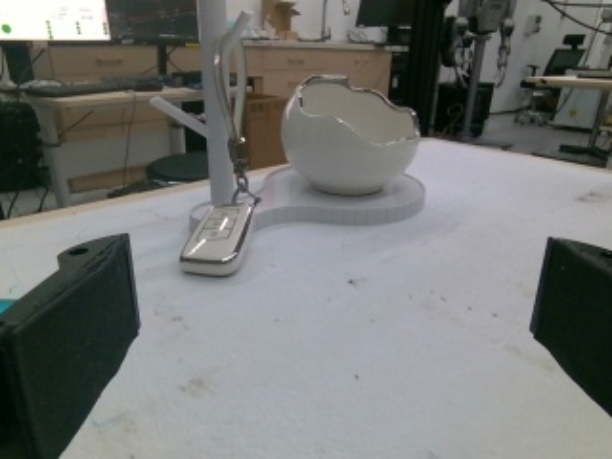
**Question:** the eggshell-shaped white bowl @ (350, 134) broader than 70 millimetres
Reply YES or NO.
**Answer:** YES.

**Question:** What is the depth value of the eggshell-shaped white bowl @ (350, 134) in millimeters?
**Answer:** ~358 millimetres.

